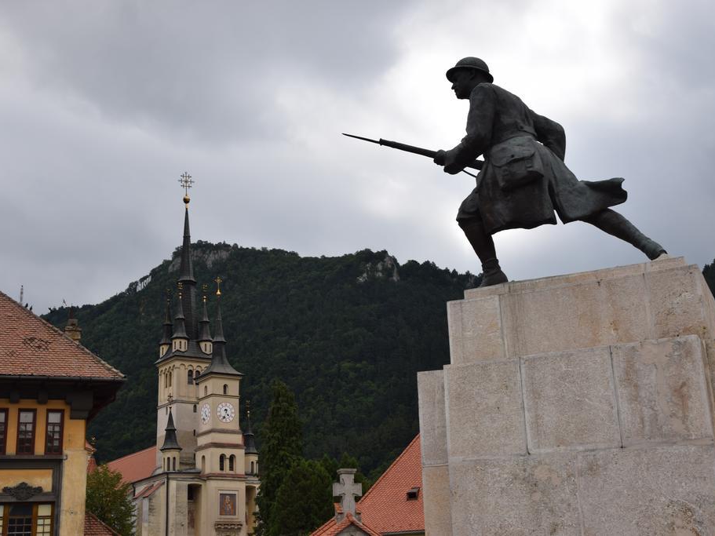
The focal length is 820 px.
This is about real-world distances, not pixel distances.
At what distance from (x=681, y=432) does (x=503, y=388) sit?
141 centimetres

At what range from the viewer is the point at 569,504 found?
6.37 meters

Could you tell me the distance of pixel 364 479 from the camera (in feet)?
222

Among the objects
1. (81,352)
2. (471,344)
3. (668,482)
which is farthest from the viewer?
(81,352)

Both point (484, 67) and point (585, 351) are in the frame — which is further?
point (484, 67)

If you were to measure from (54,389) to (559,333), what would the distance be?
870 inches

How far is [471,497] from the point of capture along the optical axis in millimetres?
6721

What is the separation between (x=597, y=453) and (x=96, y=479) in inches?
2101

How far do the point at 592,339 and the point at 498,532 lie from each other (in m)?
1.73

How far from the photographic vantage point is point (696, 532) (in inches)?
232

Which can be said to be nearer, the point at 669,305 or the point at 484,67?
the point at 669,305

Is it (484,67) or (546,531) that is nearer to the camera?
(546,531)

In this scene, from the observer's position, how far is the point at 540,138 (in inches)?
314

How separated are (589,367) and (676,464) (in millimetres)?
959

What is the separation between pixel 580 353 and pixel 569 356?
0.30 feet

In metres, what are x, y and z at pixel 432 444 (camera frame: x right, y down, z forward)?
(0.66, 1.56, 7.23)

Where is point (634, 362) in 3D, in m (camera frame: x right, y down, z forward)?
(2.15, 0.74, 6.39)

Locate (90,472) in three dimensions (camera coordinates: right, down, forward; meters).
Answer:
(-19.42, 14.85, 59.43)

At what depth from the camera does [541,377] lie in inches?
264

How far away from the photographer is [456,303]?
293 inches

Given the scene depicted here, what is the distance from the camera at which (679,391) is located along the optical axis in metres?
6.18

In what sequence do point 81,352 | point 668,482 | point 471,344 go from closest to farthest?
point 668,482
point 471,344
point 81,352

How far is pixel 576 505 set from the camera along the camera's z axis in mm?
6345
